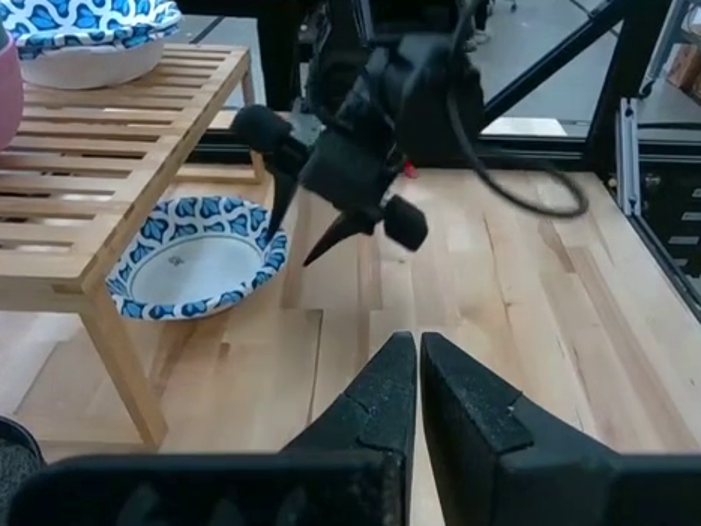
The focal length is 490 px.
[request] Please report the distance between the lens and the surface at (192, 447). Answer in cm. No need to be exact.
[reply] 36 cm, roughly.
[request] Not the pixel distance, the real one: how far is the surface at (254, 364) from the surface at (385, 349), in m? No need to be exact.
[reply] Around 0.34 m.
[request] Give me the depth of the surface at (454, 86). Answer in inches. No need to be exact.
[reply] Maybe 12 in.
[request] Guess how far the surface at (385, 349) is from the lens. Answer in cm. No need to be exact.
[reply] Around 9 cm.
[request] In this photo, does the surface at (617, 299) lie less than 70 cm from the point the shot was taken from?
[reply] yep
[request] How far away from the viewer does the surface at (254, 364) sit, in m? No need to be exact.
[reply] It's 0.42 m away.
